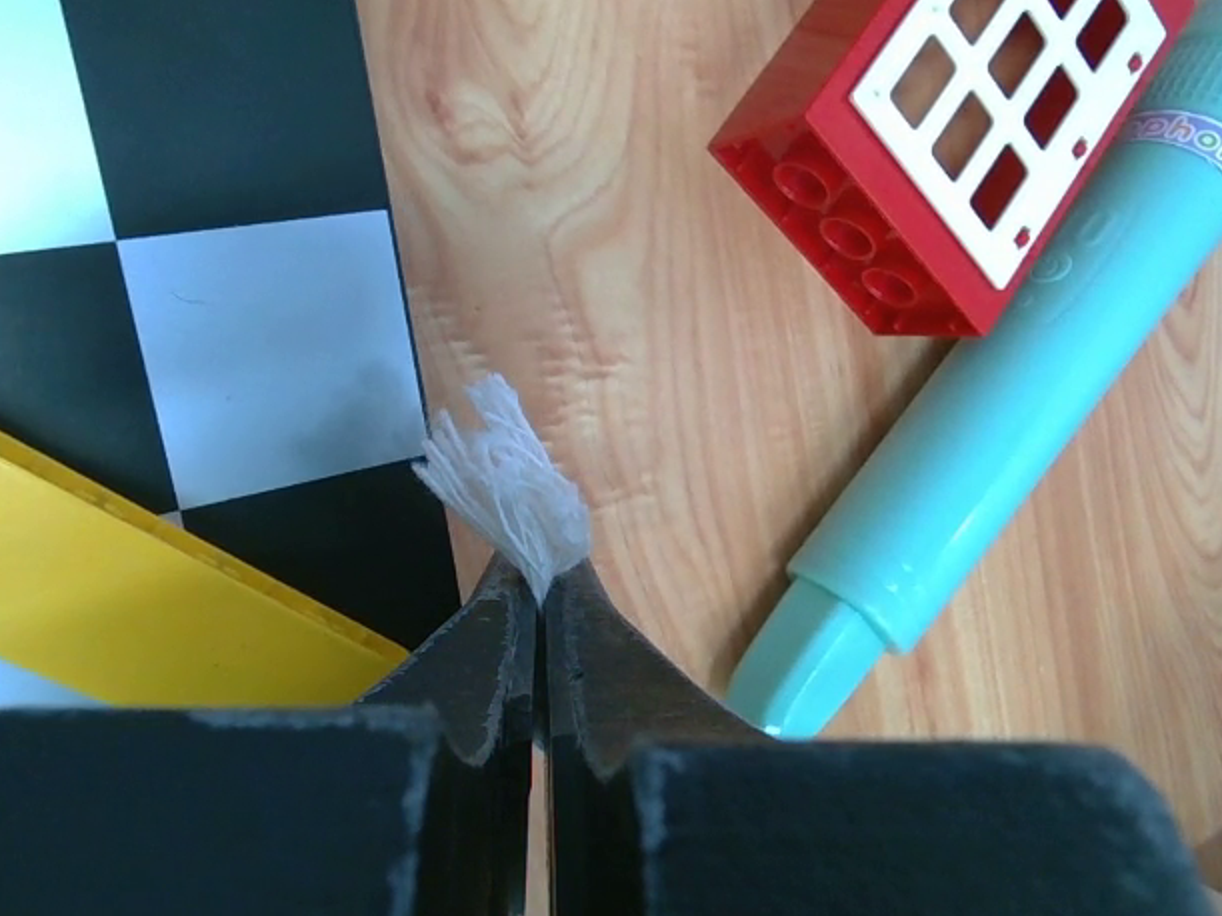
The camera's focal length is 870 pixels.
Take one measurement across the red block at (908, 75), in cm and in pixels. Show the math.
Actual size ≈ 6.8 cm
Opposite edges: (809, 12), (1080, 184)
Size in the image = √((1080 − 809)² + (184 − 12)²) = 321 px
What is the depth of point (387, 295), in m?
0.153
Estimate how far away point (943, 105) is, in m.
0.164
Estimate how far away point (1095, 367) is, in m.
0.192
